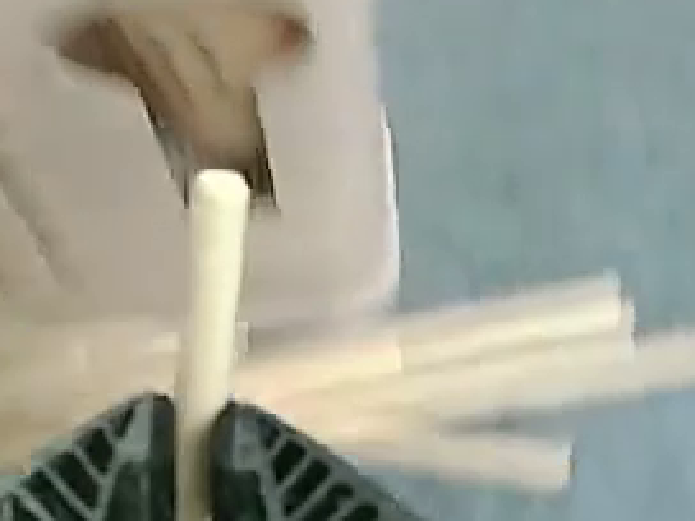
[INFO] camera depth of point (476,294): 31.3 centimetres
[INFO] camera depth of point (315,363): 29.9 centimetres
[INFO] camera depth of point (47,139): 23.5 centimetres
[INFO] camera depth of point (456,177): 33.1 centimetres
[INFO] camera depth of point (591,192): 32.6 centimetres
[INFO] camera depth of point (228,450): 12.0 centimetres
